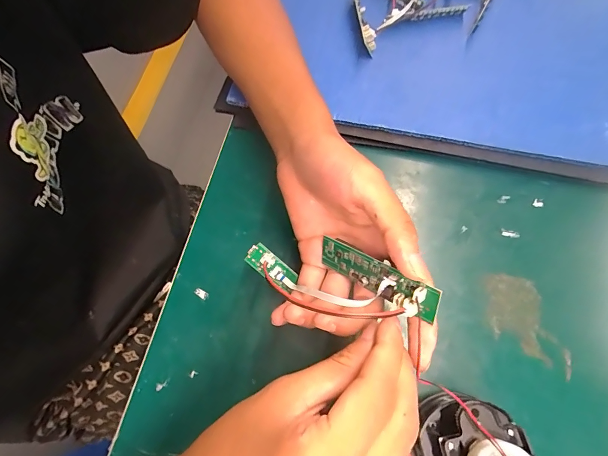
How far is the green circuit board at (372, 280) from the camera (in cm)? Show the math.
Edge pixels: (321, 251), (438, 309)
Physical size: about 7.7 cm
Size in pixels = sqrt((438 - 321)^2 + (309 - 251)^2) = 131 px
Focal length: about 340 px
Distance = focal length * physical size / size in pixels = 340 * 7.7 / 131 = 20.0 cm
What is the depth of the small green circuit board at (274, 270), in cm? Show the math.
Edge pixels: (249, 248), (294, 286)
Physical size: about 4.2 cm
Size in pixels = sqrt((294 - 249)^2 + (286 - 248)^2) = 59 px
Distance = focal length * physical size / size in pixels = 340 * 4.2 / 59 = 24.2 cm
